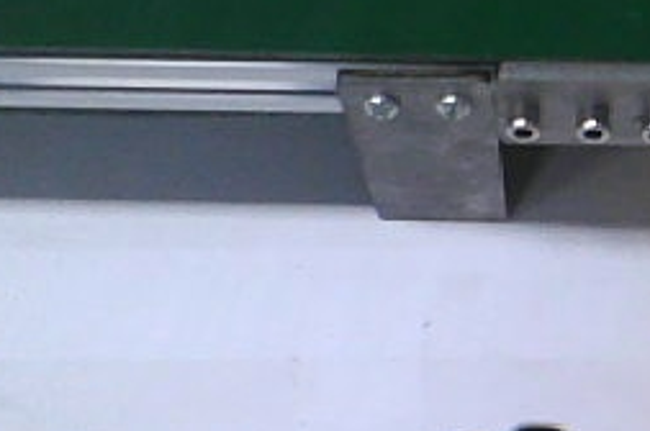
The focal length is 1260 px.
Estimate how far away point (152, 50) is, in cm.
27.1
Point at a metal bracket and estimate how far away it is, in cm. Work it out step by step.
Position in the image: (422, 126)
Opposite edges: (355, 144), (499, 144)
Size in the image = 499 − 355 = 144 px
True size ≈ 3.3 cm
Distance from the camera = focal length × true size ÷ size in the image = 1260 × 3.3 ÷ 144 = 28.9 cm
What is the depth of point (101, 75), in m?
0.27
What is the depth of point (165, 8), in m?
0.28
